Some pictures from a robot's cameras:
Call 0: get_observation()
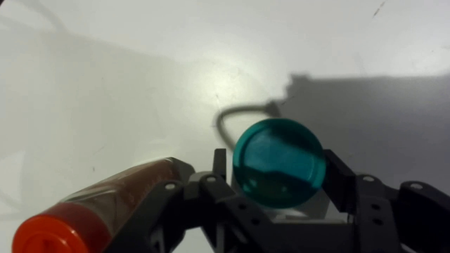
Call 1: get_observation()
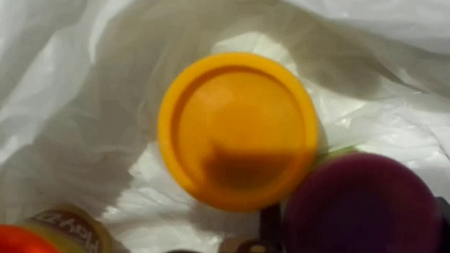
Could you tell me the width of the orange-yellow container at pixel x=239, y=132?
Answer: Something like 50 mm.
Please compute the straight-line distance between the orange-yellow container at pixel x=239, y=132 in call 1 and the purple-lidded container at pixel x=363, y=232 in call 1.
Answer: I get 51 mm.
